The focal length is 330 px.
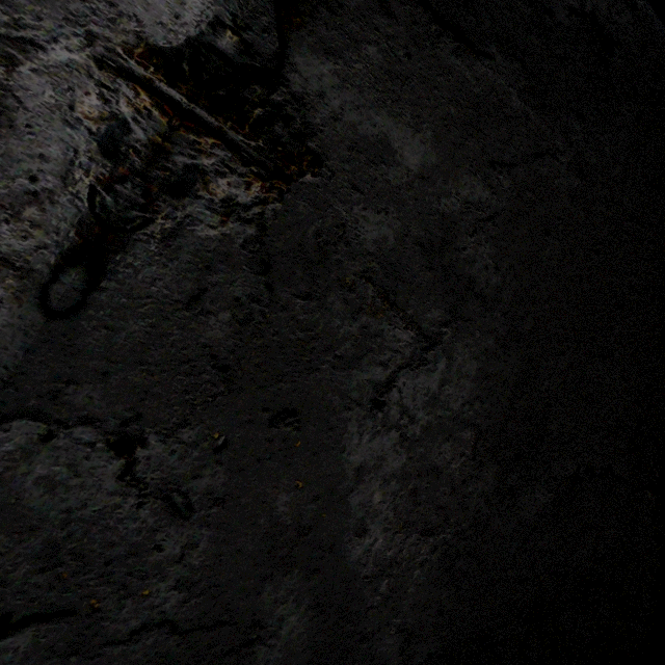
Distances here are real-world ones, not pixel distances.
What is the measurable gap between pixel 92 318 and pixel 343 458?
1079 mm

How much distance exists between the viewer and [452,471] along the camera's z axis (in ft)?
5.45

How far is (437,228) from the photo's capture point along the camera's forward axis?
1.69m

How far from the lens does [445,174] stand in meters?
1.72

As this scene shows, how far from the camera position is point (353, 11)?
1548 mm

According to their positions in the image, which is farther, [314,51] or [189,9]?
[314,51]

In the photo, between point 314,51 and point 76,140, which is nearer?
point 76,140

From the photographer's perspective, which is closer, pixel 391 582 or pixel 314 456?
pixel 314 456

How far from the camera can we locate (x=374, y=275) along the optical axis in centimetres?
153

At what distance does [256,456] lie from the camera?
4.23ft

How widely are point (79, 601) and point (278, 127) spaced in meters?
1.83

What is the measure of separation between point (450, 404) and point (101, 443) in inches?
58.0

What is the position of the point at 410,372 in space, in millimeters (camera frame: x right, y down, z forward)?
(375, 191, 1588)

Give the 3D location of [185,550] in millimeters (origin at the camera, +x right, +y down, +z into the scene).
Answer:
(-522, 772, 1180)

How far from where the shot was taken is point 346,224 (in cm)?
149

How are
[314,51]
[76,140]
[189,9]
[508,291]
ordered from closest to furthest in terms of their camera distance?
1. [76,140]
2. [189,9]
3. [314,51]
4. [508,291]

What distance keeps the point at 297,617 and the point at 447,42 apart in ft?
9.25

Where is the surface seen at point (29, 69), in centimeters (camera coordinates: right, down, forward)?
(-97, -84, 106)

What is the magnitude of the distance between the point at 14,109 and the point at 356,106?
1.26 m

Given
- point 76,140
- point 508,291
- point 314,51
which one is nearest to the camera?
point 76,140

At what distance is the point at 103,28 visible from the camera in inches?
45.2

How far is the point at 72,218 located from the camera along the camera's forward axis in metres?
1.09

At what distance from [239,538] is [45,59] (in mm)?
1771
